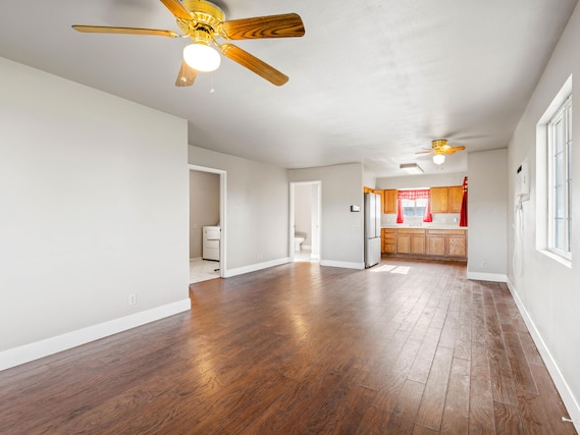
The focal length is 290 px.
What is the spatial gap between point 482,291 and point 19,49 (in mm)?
6226

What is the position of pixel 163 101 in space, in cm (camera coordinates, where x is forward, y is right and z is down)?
(332, -140, -130)

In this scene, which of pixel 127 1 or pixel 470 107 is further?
pixel 470 107

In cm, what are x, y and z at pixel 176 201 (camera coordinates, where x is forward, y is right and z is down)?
(383, -145, -21)

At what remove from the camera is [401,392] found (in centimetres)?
201

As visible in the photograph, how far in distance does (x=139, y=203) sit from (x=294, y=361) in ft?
8.00

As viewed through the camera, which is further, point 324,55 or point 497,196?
point 497,196

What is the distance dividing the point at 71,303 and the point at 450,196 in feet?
28.8

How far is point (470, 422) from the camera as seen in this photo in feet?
5.58

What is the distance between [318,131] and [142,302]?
3245mm

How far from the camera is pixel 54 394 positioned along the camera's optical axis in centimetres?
216

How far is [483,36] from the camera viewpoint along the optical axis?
6.49 feet

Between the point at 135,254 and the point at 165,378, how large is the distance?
1.58 meters

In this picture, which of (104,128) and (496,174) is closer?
(104,128)

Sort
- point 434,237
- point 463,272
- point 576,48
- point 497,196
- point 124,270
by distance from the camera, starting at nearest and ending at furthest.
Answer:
point 576,48
point 124,270
point 497,196
point 463,272
point 434,237

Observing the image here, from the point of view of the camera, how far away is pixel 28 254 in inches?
104

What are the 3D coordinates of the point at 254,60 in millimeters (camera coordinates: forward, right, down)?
(1952, -233, -1048)

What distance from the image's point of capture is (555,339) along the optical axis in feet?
6.98

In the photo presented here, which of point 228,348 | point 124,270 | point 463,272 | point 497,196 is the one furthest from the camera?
point 463,272

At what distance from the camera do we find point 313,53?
2.26 m

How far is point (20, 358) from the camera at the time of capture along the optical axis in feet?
8.52

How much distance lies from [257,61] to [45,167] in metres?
2.23

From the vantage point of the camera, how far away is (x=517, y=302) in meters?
3.83
